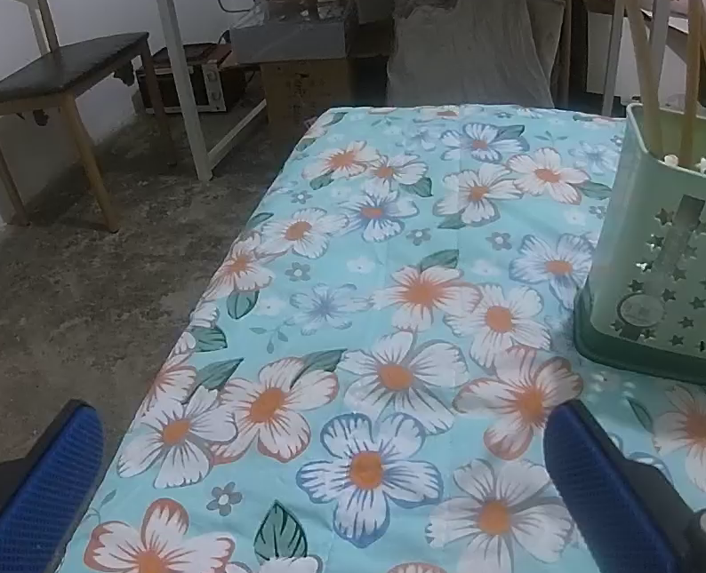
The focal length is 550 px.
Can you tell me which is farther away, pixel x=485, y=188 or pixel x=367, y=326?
Pixel x=485, y=188 lies farther out.
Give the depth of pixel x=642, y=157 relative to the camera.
Close to 8.6 inches.
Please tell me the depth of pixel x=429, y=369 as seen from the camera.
About 11.4 inches from the camera.
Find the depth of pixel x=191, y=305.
42.6 inches from the camera.
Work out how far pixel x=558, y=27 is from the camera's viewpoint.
54.2 inches.
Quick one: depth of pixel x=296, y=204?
About 17.2 inches.
